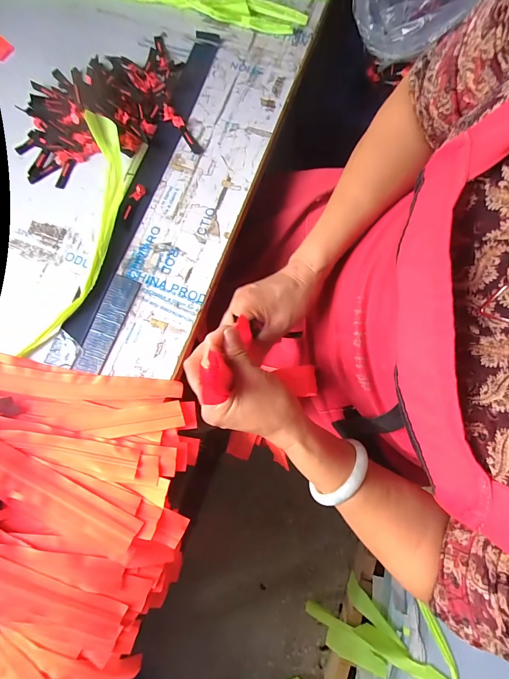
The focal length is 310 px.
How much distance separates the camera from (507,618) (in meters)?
0.205

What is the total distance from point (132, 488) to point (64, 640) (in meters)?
0.155

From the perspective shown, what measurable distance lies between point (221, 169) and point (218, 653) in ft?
4.370

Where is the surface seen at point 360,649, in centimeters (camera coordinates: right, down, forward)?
(29.5, 86.4, 85.0)

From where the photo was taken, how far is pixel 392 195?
326 millimetres

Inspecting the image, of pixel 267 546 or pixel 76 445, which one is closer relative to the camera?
pixel 76 445

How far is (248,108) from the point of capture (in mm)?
461

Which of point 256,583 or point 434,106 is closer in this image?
point 434,106

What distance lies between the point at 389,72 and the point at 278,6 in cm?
22.9

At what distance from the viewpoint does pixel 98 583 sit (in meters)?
0.323

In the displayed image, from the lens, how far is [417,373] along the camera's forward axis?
0.680ft

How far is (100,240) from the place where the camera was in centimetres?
41.9

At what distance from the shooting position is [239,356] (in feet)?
0.924

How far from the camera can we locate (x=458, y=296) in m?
0.206

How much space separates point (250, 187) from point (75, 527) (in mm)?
467

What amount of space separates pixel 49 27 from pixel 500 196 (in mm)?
664

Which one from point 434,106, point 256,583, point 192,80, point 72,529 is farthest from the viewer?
point 256,583

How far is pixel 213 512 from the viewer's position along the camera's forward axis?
109.6 centimetres

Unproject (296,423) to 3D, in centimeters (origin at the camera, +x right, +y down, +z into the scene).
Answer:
(3.7, 7.4, 27.1)

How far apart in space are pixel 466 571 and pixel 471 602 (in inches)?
0.76

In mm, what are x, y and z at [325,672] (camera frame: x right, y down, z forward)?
(219, 1031, 946)

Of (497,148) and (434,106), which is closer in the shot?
(497,148)

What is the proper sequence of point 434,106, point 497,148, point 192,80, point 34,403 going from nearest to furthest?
point 497,148
point 434,106
point 34,403
point 192,80
